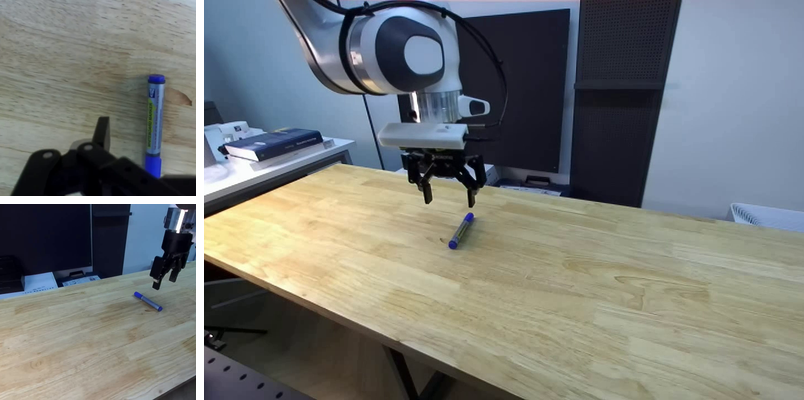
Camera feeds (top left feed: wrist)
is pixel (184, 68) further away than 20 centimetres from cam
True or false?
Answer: true
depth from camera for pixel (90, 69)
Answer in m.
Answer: Pixel (90, 69) sits about 0.252 metres away.
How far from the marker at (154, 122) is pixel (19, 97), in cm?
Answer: That's roughly 15.2 centimetres.
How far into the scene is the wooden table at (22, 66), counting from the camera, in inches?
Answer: I'd say 10.2 inches.
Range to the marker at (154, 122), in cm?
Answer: That's 24.3 centimetres.
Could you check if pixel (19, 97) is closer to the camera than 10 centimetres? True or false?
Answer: false
